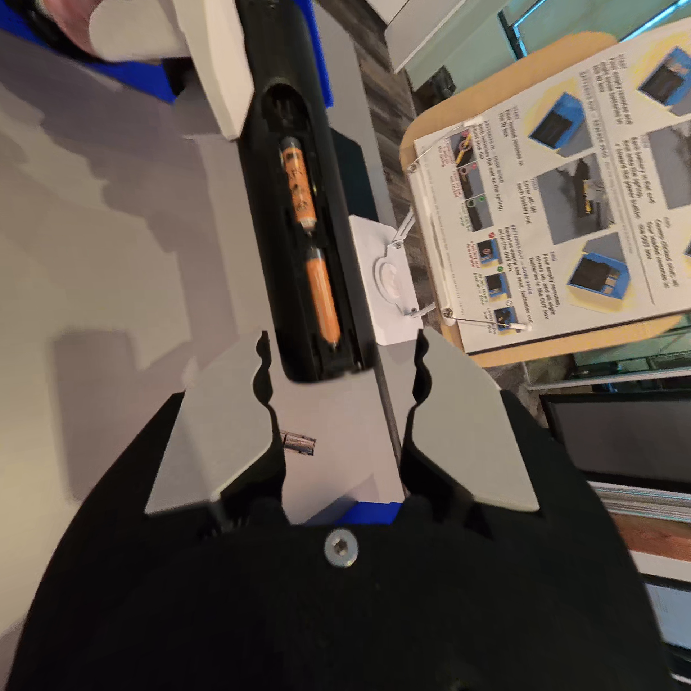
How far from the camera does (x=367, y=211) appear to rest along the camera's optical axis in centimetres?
53.2

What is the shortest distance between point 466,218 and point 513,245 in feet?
0.211

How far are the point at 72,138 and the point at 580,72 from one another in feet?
1.637

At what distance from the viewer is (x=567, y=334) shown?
1.068 ft

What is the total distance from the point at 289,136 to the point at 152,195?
228 mm

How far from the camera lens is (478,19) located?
2.445 metres

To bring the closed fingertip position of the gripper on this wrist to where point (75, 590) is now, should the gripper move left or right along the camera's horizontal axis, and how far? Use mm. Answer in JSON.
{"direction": "left", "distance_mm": 44}

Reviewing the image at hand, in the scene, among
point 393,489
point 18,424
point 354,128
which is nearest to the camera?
point 18,424

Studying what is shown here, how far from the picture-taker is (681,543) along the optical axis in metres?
1.872

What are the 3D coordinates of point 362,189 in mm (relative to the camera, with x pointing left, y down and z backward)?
(-32, -287, -535)

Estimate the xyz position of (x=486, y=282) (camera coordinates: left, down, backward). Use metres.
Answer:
(-0.172, -0.077, -0.353)

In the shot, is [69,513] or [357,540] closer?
[357,540]

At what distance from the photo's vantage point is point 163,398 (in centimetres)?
25.2

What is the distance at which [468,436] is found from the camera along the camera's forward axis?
75 mm

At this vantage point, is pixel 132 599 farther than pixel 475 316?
No

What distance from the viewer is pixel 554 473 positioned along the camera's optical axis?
0.218 feet

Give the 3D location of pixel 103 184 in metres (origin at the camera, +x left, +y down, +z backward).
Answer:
(0.211, -0.140, -0.253)

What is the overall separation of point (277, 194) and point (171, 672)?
0.136 m

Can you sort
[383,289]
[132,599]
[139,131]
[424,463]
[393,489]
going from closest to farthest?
1. [132,599]
2. [424,463]
3. [139,131]
4. [393,489]
5. [383,289]

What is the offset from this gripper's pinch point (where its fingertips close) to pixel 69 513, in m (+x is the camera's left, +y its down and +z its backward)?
(0.189, 0.122, -0.055)

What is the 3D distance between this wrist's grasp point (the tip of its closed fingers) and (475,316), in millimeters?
270

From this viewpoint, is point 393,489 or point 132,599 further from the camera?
point 393,489

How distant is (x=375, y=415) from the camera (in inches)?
17.20

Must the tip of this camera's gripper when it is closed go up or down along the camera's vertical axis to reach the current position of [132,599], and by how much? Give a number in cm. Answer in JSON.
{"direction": "down", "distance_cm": 4.5}

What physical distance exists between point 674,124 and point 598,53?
107 millimetres

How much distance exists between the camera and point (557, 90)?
319 mm

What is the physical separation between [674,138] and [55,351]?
583 mm
